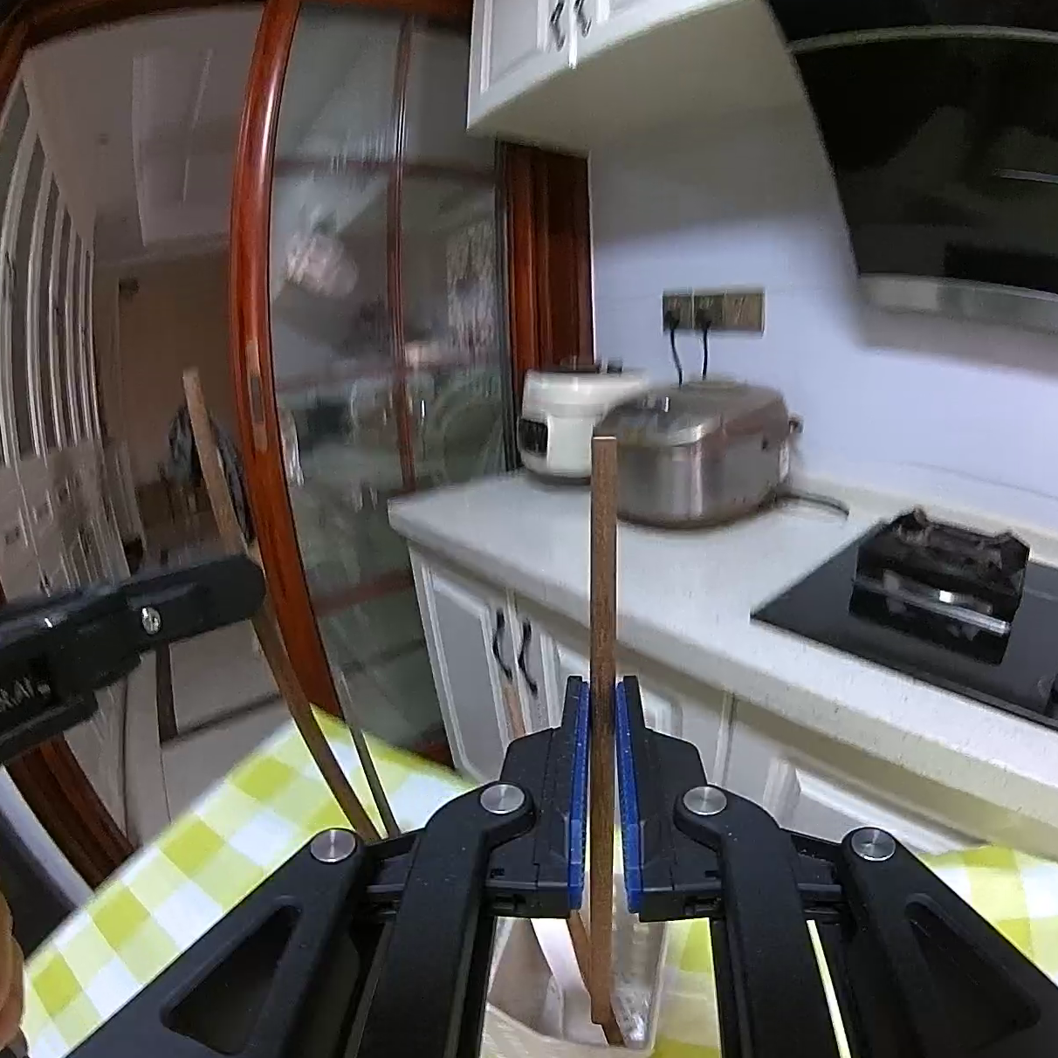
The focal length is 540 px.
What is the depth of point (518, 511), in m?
0.963
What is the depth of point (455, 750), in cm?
124.8
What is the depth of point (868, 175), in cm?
54.7
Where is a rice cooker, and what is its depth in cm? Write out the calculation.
Position in the image: (563, 405)
Endpoints: (582, 478), (585, 371)
Apparent span = sqrt((585 - 582)**2 + (478 - 371)**2) = 107 px
Real span ~ 20.8 cm
Depth = focal length * real span / apparent span = 540 * 20.8 / 107 = 105.0 cm
